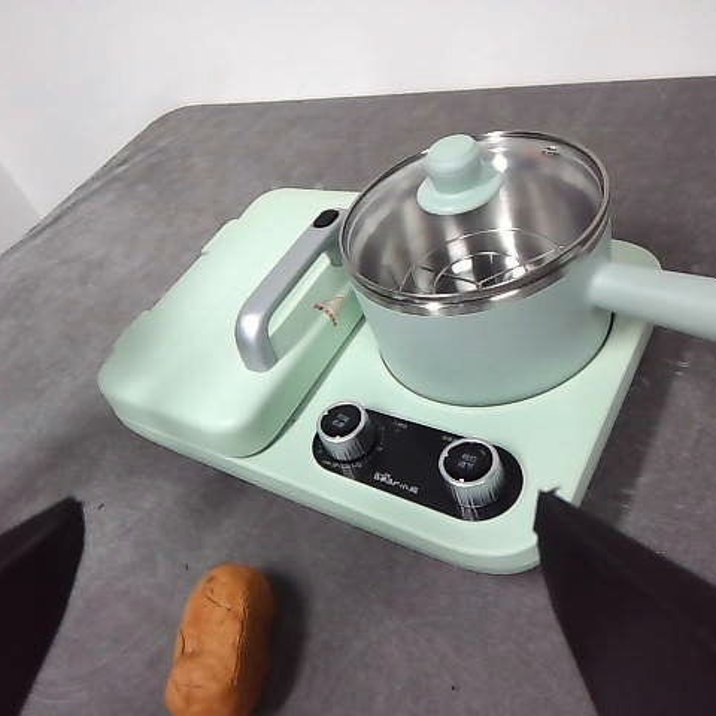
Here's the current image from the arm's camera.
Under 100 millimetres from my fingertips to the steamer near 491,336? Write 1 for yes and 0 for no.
0
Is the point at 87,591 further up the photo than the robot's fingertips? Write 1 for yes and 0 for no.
0.
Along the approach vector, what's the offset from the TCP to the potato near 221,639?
18.9 centimetres.
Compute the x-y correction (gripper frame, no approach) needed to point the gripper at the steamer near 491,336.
Right: 9.9 centimetres, down: 5.0 centimetres.
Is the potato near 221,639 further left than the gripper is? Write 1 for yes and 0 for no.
1
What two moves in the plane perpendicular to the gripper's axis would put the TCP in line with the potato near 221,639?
Left: 4.9 centimetres, down: 21.1 centimetres.
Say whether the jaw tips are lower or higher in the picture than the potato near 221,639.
Higher.
